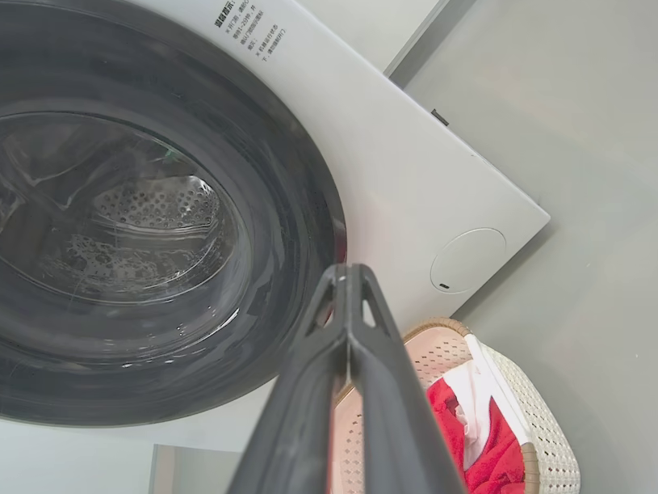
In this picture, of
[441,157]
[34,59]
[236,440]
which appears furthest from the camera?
[236,440]

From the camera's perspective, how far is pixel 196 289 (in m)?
0.50

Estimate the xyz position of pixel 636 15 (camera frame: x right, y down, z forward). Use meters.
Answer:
(0.467, -0.354, 0.569)

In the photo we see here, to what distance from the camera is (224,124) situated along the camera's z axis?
14.50 inches

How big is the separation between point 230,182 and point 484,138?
0.54 m

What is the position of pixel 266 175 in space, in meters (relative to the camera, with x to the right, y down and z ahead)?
(-0.060, -0.070, 0.400)

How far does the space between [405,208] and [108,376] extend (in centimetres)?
42.2

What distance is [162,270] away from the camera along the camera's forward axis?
0.50 metres

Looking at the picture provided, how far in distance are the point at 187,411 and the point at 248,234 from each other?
27.2 cm

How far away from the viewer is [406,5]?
889mm

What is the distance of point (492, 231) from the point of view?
1.658ft

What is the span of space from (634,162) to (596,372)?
275 mm

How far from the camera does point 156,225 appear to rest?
1.575ft

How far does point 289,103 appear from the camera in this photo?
14.63 inches

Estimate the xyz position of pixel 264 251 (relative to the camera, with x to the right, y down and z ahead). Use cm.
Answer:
(-7.2, 0.6, 45.5)

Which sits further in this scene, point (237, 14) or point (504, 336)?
point (504, 336)

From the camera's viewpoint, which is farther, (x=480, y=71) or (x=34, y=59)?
(x=480, y=71)

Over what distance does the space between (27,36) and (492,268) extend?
0.54 meters

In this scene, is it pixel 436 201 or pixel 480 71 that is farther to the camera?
pixel 480 71

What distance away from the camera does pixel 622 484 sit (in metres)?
0.36

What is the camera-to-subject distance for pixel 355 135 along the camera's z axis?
0.40 m

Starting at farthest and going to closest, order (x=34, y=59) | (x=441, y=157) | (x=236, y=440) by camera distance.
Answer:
(x=236, y=440)
(x=441, y=157)
(x=34, y=59)

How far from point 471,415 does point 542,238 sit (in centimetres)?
27.4
